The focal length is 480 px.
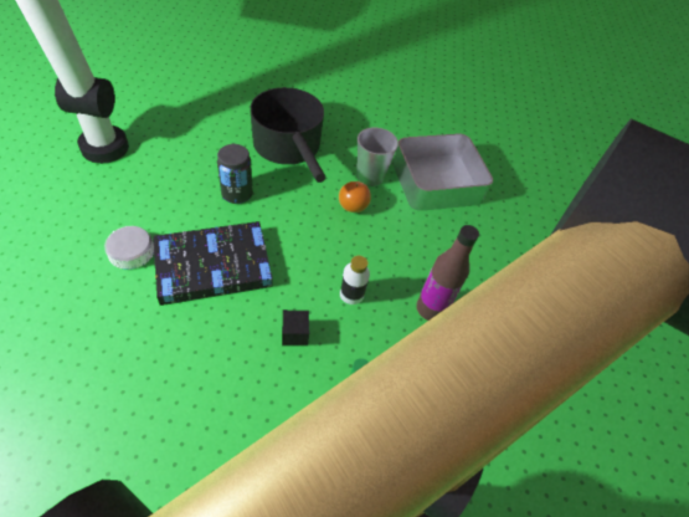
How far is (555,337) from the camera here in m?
0.21

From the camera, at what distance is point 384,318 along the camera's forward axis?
906 mm

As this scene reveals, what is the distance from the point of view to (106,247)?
34.93 inches

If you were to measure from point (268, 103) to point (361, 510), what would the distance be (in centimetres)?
109.4

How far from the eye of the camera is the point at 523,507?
74.1 cm

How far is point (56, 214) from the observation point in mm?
961

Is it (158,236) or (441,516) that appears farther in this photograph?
(158,236)

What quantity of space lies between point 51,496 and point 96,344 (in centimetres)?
23.3

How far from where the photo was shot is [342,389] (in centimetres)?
21.6

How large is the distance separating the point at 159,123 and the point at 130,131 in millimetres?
69

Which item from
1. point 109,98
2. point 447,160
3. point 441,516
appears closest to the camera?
point 441,516

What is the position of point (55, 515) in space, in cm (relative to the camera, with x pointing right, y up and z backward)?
(-11.5, -10.2, -19.0)

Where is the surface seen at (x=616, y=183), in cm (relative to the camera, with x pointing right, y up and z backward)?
(12.7, 3.5, -22.8)

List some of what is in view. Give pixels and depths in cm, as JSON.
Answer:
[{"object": "cup", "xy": [374, 162], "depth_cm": 103.7}, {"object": "bin", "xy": [441, 170], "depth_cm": 116.3}, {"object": "bottle", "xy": [355, 281], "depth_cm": 85.6}, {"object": "book", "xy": [210, 262], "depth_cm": 89.8}]

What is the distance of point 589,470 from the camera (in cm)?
78.6

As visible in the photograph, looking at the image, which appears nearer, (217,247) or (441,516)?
(441,516)

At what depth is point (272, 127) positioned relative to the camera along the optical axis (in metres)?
1.19

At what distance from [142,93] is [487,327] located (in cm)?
124.8
